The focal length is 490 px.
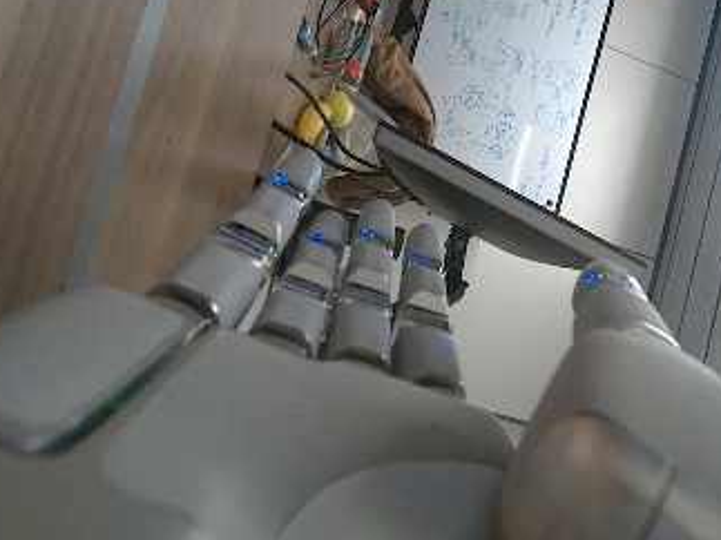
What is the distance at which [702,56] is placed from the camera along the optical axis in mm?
2209

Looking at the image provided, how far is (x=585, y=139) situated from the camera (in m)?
2.252

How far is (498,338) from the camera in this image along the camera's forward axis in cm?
230.7

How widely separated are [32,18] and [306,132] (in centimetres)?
65.9

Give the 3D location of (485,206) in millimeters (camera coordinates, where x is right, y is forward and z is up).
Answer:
(154, 582, 72)

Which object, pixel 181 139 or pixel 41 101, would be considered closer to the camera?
pixel 41 101

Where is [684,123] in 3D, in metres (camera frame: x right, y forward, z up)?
(1.647, 2.223, 0.689)

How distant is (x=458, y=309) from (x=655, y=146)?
4.127 feet

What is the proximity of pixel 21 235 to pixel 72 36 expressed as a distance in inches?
2.71

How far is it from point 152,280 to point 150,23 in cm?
14.6

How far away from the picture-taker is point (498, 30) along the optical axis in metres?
1.956

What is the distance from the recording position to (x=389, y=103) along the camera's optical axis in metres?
1.307

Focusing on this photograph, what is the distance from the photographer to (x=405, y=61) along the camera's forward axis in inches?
50.70

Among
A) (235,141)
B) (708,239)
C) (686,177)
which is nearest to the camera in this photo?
(235,141)

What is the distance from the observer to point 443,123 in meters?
1.982

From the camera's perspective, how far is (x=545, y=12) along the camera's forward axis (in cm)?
195.2

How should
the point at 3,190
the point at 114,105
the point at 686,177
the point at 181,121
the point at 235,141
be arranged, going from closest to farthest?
the point at 3,190 < the point at 114,105 < the point at 181,121 < the point at 235,141 < the point at 686,177

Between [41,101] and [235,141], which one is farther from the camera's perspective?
[235,141]

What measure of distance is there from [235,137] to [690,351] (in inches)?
82.68

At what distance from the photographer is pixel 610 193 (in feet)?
7.396

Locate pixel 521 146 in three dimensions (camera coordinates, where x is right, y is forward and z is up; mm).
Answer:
(684, 1981, 486)

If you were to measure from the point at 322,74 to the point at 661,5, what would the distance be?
2283 mm

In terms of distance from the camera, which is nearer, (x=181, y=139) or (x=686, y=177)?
(x=181, y=139)
